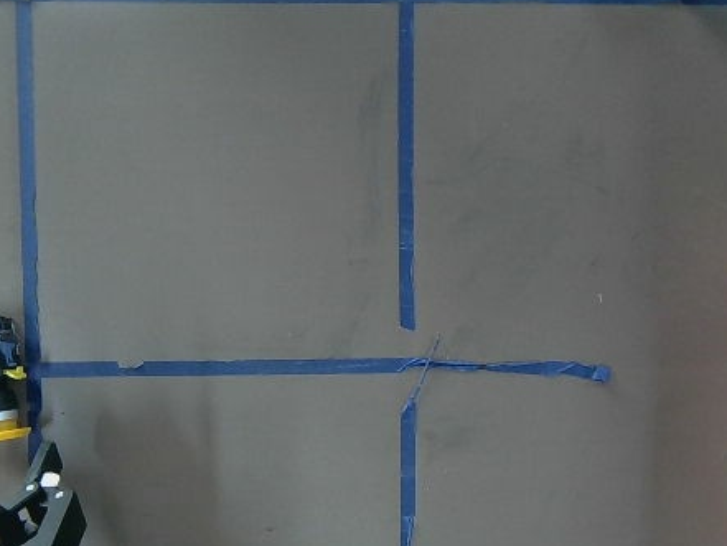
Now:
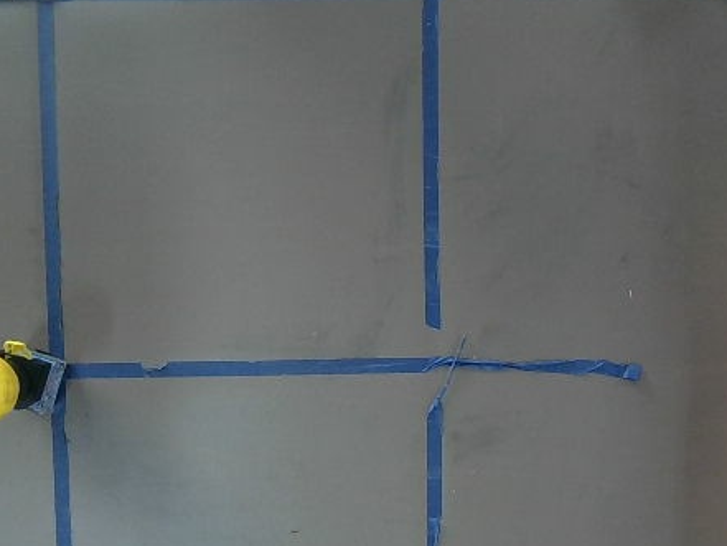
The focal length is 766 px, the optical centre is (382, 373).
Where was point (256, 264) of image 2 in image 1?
[232, 265]
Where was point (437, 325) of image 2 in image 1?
[411, 327]
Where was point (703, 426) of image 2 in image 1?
[670, 427]
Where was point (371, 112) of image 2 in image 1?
[347, 117]
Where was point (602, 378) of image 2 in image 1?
[573, 379]
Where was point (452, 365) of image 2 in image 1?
[426, 366]
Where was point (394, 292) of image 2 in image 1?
[369, 294]
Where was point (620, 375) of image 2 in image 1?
[590, 376]
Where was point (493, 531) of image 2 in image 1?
[465, 530]
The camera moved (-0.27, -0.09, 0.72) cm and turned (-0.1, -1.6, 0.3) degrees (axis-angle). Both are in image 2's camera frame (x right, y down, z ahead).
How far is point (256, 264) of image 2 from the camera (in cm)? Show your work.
Match in image 1: (232, 265)
Lens distortion: small
With the camera's turn undone = (232, 265) rotated by (0.1, 1.6, -0.3) degrees = (253, 265)
Parallax in x = 253 − 256 = -3 px, too small to triangulate
Depth ≈ 48.6 cm
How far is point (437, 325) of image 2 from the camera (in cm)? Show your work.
Match in image 1: (411, 327)
Lens distortion: small
With the camera's turn undone = (411, 327) rotated by (0.1, 1.6, -0.3) degrees = (432, 325)
Parallax in x = 432 − 437 = -5 px, too small to triangulate
Depth ≈ 49.0 cm
